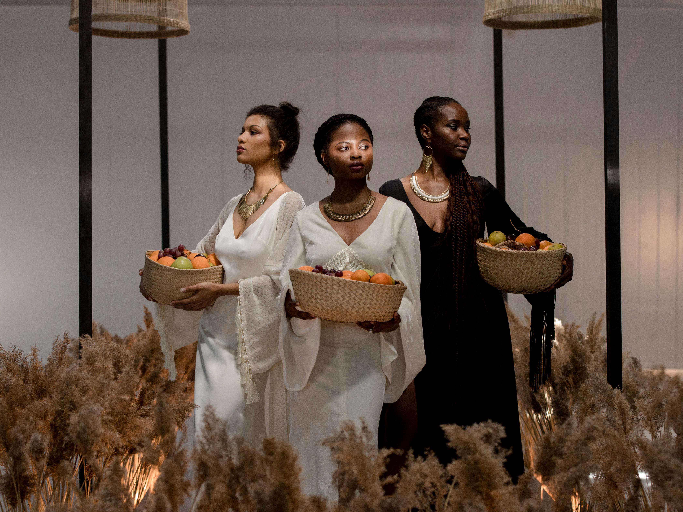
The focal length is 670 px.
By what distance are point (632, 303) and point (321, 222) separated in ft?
16.7

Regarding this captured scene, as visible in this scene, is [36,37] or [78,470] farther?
[36,37]

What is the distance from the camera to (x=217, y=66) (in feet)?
22.1

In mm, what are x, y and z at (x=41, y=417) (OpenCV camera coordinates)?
(-1154, 623, 2609)

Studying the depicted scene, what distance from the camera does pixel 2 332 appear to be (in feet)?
22.9

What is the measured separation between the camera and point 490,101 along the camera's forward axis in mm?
6768

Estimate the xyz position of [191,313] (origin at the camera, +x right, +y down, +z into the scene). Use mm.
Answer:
(-782, 300, 3535)

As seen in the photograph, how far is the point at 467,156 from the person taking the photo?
6.92 m

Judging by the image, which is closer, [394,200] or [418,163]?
[394,200]

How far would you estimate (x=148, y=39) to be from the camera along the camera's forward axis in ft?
22.1

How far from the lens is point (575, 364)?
3439 mm

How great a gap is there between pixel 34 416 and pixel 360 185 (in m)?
1.56

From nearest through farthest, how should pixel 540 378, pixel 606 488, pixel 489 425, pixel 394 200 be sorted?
pixel 489 425
pixel 606 488
pixel 394 200
pixel 540 378

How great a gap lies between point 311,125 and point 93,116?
7.23 feet

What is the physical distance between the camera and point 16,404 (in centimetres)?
272

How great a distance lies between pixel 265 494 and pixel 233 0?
6.02m

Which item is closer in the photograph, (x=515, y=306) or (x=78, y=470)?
(x=78, y=470)

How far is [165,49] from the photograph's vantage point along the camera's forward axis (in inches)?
187

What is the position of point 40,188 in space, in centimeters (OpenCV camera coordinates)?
(-310, -70, 697)

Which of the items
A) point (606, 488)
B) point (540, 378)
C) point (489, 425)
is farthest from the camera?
point (540, 378)

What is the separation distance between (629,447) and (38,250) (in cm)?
637

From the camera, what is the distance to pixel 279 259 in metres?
3.19

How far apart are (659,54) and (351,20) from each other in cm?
313
